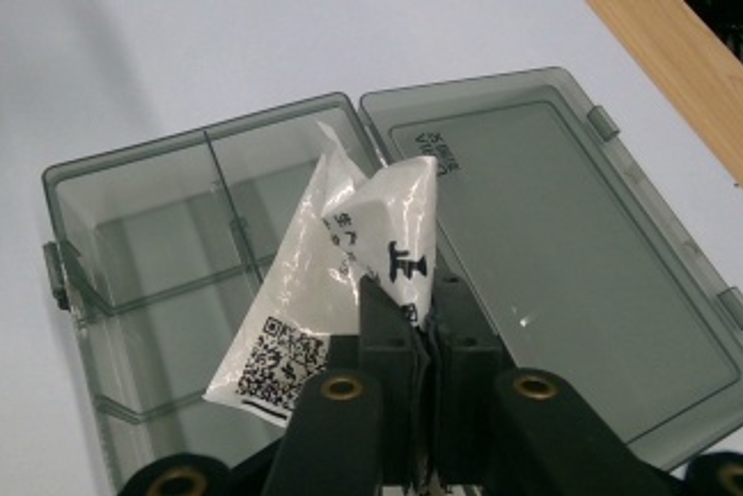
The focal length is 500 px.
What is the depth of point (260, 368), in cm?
10.2
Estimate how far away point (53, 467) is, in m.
0.190
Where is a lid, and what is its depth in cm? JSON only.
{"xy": [615, 311], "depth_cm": 23.9}
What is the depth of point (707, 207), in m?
0.269
